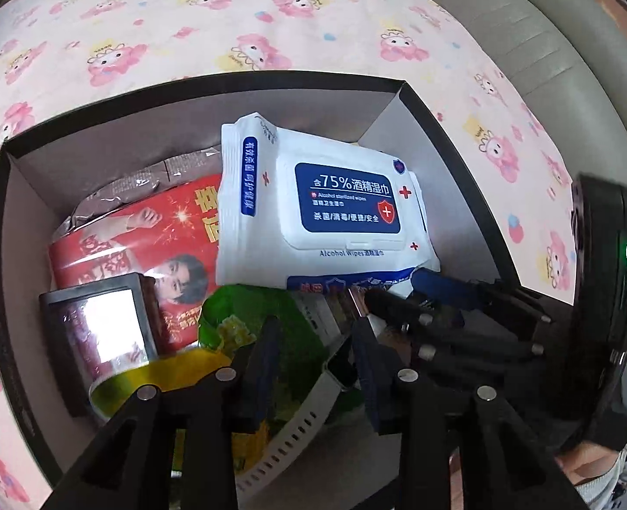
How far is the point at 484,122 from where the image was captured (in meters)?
0.291

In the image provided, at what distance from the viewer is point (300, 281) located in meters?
0.141

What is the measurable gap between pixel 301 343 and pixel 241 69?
275 millimetres

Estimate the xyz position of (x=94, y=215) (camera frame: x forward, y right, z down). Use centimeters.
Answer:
(12.0, -13.1, -2.4)

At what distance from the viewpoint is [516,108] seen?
0.345 m

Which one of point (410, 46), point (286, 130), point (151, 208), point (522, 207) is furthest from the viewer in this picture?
point (410, 46)

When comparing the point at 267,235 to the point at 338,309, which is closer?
the point at 267,235

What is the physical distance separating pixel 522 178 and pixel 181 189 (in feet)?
1.292

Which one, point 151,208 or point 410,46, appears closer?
point 151,208

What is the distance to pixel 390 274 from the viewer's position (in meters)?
0.170

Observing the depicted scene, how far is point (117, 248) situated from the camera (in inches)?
4.89

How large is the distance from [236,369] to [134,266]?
9.4 cm

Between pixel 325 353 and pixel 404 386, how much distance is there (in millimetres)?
86

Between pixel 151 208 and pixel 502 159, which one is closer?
pixel 151 208

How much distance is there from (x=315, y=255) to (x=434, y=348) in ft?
0.254

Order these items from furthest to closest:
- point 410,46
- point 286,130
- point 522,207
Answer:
point 410,46 > point 522,207 > point 286,130

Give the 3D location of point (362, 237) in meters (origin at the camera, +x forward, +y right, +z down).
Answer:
(0.159, 0.030, -0.010)

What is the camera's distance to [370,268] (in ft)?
0.527

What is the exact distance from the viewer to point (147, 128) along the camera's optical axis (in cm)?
12.1

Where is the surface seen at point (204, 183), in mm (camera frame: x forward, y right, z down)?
(151, -67, -44)

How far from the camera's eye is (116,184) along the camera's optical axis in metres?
0.129

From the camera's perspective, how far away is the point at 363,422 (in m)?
0.178

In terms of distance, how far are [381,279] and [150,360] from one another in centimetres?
14.5
